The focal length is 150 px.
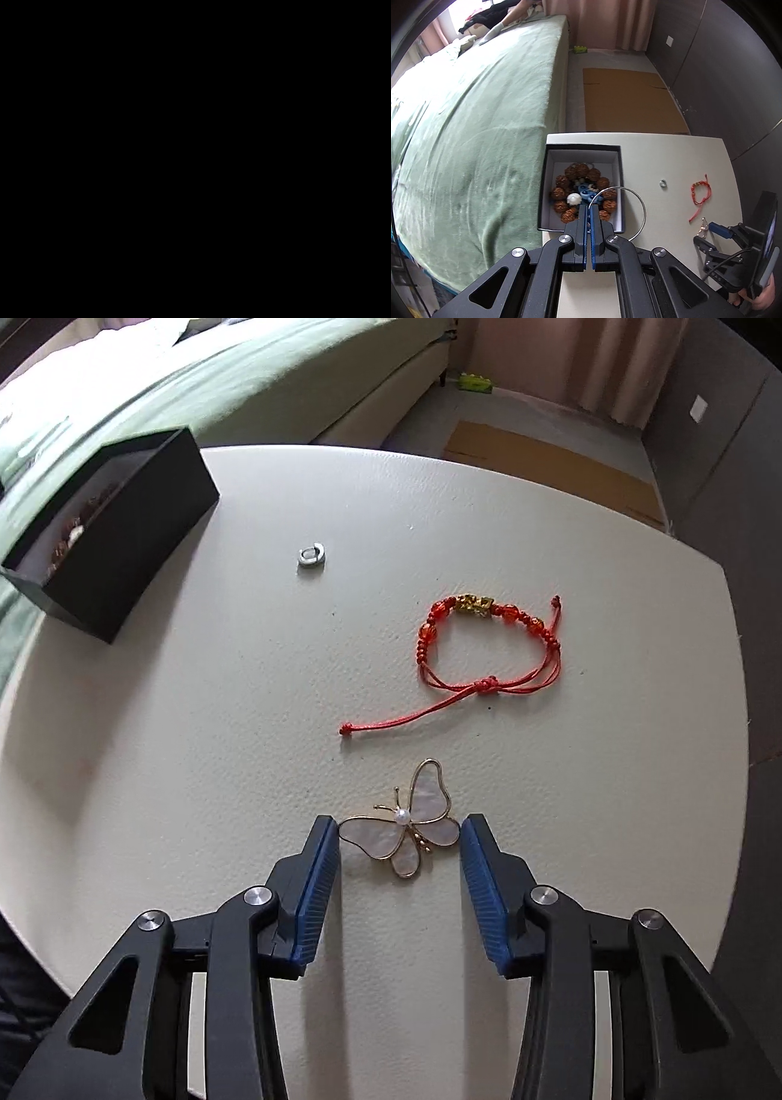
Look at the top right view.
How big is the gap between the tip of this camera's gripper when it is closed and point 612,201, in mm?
79

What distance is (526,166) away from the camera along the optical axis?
251 mm

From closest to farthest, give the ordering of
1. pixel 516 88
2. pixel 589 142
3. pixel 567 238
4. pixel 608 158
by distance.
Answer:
pixel 567 238 < pixel 608 158 < pixel 589 142 < pixel 516 88

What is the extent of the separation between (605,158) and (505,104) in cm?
28.8

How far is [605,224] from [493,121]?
33.6cm

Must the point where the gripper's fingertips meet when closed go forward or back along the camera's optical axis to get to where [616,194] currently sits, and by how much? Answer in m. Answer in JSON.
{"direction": "forward", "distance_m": 0.070}

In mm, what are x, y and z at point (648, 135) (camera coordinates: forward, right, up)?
(277, 121, 69)

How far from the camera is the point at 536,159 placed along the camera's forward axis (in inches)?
10.20

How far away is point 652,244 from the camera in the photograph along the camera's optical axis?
0.667 ft

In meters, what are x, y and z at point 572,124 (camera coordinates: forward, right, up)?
(0.821, -0.085, 0.259)

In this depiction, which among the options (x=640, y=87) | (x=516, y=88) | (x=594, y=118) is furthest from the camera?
(x=640, y=87)

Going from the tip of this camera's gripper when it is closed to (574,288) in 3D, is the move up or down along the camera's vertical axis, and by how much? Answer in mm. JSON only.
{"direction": "down", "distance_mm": 145}

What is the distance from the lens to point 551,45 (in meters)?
0.462

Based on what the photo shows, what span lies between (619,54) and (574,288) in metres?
1.690

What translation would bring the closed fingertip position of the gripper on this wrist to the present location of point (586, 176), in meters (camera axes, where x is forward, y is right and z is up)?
(0.081, -0.002, 0.026)

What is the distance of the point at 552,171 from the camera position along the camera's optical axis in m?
0.215

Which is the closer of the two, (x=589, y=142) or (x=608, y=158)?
(x=608, y=158)

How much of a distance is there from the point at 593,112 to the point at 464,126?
70.4 cm

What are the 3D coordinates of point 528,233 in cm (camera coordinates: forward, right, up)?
(21.0, -9.3, -9.8)

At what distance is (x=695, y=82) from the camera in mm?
643

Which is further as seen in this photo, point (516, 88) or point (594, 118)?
point (594, 118)

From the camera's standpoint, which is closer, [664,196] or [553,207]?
[553,207]

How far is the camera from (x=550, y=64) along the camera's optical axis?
39.4 cm

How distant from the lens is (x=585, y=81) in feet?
3.183

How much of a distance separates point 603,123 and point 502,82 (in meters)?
0.588

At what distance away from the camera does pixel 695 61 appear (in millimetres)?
572

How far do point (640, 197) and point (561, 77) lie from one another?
57.4 cm
